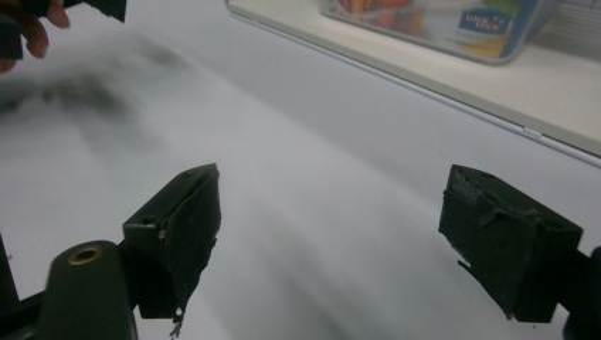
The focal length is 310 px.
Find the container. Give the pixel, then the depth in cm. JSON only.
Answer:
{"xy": [440, 24], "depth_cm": 24.4}

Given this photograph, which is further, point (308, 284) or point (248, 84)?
point (248, 84)

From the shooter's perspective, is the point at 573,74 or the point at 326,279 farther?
the point at 573,74

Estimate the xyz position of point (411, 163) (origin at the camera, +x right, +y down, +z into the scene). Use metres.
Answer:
(0.071, -0.004, 0.195)

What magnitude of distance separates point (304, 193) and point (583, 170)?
16.2 centimetres

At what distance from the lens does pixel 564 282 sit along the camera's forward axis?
6.6cm

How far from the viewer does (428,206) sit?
0.572 ft

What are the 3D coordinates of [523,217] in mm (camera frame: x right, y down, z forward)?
(50, 11, 68)

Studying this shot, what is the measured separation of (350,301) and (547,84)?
0.644 ft

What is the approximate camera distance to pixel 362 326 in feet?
0.45

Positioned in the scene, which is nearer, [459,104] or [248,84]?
[459,104]

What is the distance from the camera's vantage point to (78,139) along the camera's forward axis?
24.8 centimetres

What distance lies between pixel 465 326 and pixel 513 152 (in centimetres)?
11.6

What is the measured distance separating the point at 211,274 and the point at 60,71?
1.012 feet

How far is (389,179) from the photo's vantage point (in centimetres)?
18.9

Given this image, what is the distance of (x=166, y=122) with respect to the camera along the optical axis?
0.818 feet

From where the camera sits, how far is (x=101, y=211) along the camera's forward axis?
197 mm

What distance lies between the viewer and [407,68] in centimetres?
23.5
